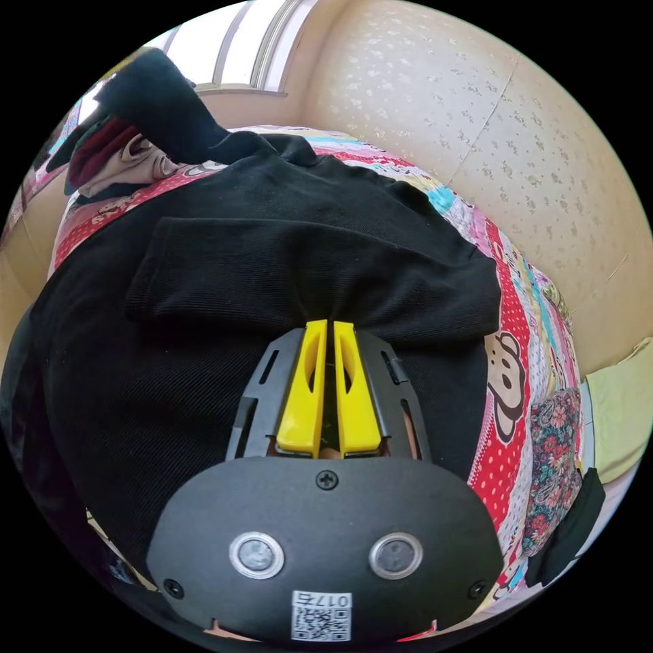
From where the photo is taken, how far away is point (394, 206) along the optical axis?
33.8cm

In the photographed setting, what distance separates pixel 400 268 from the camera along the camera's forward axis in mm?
224

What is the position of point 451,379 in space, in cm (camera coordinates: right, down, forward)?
(13.3, 4.9, 17.5)

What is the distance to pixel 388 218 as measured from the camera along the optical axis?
30.5 cm

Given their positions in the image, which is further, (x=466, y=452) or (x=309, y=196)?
(x=309, y=196)

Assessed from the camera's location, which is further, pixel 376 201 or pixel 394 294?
pixel 376 201

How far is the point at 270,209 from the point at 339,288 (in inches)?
6.21

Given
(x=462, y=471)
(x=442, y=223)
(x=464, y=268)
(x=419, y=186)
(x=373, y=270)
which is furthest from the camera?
(x=419, y=186)

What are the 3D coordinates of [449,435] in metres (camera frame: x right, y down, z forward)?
(0.116, 0.097, 0.143)

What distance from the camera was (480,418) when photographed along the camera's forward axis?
0.152 m

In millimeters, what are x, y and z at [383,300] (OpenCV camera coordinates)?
(58, -35, 192)

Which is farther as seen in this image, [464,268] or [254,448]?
[464,268]

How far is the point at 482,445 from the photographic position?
0.153 meters

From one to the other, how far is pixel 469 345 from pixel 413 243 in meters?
0.191

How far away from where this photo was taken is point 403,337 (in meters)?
0.175

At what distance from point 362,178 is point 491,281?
36.7 centimetres

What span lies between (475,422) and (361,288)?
18.6cm

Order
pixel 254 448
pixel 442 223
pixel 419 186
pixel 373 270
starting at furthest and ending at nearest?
1. pixel 419 186
2. pixel 442 223
3. pixel 373 270
4. pixel 254 448

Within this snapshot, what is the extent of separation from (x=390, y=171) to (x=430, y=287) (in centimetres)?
72.0

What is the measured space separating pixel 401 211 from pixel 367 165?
1.364 ft

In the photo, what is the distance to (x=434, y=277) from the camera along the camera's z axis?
0.797 ft

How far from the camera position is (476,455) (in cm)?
14.6

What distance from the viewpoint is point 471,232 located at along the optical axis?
23.02 inches
